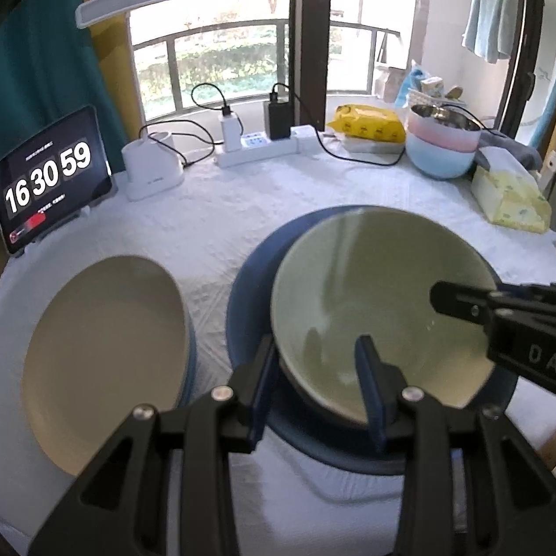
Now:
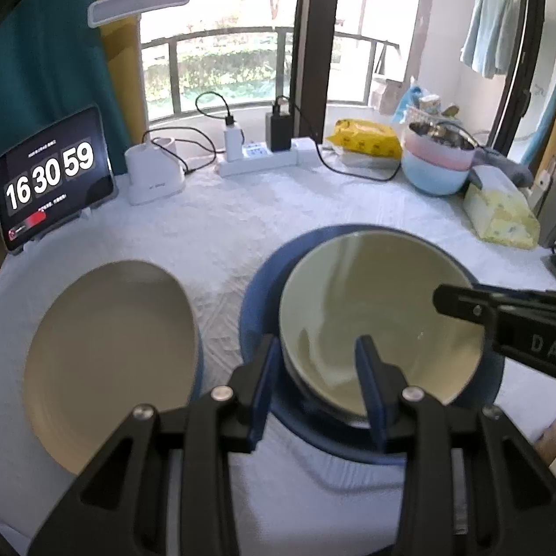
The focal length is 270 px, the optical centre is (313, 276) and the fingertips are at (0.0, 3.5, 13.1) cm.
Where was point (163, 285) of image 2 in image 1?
[157, 280]
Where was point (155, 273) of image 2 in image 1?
[150, 268]
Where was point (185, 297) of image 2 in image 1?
[178, 291]
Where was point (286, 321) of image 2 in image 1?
[279, 312]
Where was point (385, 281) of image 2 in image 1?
[388, 265]
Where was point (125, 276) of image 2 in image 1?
[120, 272]
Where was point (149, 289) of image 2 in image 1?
[144, 285]
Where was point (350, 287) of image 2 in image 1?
[348, 273]
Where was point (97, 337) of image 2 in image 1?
[93, 337]
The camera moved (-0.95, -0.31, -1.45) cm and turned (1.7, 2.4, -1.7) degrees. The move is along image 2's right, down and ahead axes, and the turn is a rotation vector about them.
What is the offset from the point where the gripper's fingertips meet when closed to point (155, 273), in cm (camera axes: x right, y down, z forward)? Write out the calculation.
Match in image 1: (150, 268)
Lens distortion: too large to triangulate
Depth ≈ 20.5 cm
Right of the camera ≈ -13.7 cm
Down from the camera ≈ -0.2 cm
Offset = (right, down, depth) - fingertips = (-13.7, -0.2, 20.5) - (0.0, 3.5, 13.1) = (-13.7, -3.7, 7.4) cm
Would the fingertips close on that exact spot? no
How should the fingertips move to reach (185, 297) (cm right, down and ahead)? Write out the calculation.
Match in image 1: (178, 291)
Lens distortion: too large to triangulate
Depth ≈ 18.6 cm
Right of the camera ≈ -9.6 cm
Down from the camera ≈ 1.5 cm
Offset = (right, down, depth) - fingertips = (-9.6, 1.5, 18.6) - (0.0, 3.5, 13.1) = (-9.6, -2.0, 5.5) cm
Would the fingertips close on that exact spot? no
